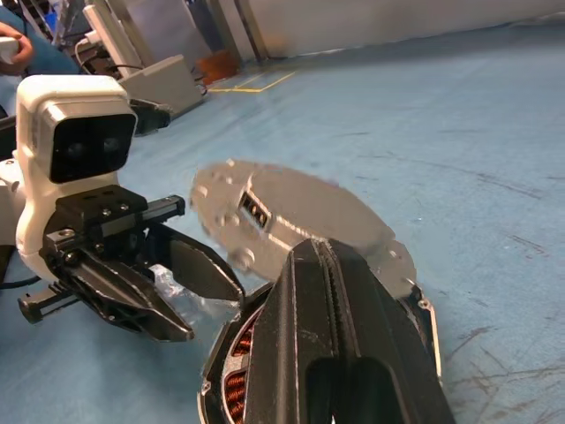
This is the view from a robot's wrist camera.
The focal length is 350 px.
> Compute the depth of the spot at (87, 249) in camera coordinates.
17.5 cm
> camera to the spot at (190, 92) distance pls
79.9 cm
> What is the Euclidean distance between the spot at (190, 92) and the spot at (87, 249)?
70.2 cm
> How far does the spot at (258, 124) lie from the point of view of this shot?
53.7 cm
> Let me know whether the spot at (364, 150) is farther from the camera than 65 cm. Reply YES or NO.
NO
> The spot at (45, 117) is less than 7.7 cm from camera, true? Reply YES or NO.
NO
